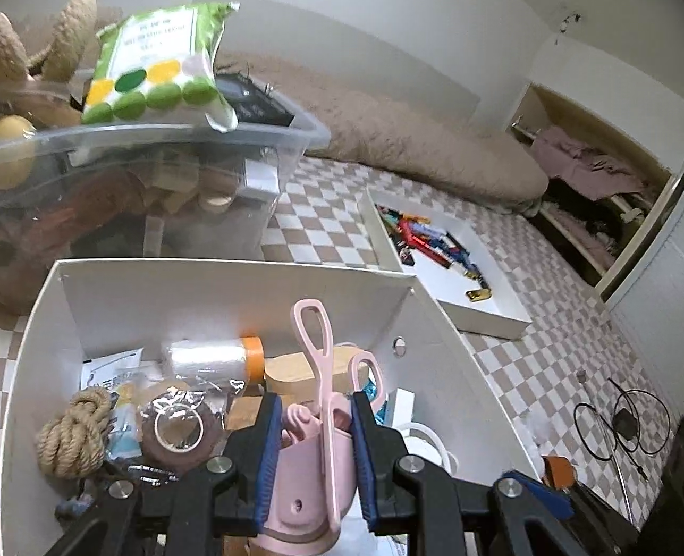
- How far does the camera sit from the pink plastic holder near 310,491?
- about 0.086 meters
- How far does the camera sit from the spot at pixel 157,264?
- about 0.197 meters
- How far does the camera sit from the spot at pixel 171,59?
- about 0.179 meters
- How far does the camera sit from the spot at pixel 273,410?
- about 0.102 meters
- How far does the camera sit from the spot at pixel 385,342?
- about 0.342 meters
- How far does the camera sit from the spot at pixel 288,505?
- about 0.082 meters
